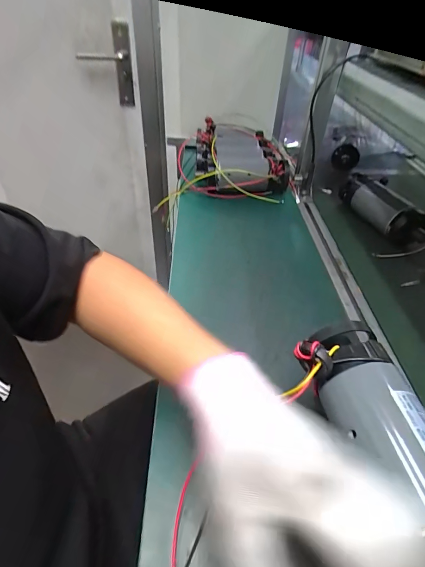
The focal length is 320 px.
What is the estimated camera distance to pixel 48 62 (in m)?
0.94

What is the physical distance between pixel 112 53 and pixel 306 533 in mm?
1122

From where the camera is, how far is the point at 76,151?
3.727 ft

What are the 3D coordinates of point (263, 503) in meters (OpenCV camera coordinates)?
(0.026, 0.113, 0.165)

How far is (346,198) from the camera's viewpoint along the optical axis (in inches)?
34.91

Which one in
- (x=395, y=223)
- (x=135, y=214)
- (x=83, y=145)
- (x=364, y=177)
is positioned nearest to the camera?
(x=395, y=223)

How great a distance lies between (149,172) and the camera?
114.8 centimetres

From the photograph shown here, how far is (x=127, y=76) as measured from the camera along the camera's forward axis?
3.169ft

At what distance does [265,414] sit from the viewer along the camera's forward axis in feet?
0.72

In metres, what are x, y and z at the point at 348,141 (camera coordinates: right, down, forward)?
(0.509, -0.533, 1.212)

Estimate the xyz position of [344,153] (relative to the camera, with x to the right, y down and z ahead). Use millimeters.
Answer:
(435, -429, 1068)

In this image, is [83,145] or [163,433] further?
[83,145]

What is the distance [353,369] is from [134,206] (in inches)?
43.10

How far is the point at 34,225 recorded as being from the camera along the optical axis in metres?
0.32

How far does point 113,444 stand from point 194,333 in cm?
30.4

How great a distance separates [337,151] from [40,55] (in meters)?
0.95

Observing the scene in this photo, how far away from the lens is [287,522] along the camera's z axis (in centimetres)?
15.9

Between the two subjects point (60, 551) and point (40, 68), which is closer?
point (60, 551)

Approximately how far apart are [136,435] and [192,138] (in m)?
0.96

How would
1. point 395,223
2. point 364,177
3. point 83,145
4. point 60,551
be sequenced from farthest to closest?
point 83,145 > point 364,177 > point 395,223 > point 60,551

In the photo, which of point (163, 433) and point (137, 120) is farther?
point (137, 120)

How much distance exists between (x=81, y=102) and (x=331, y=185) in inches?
31.21

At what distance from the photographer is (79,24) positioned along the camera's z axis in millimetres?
872
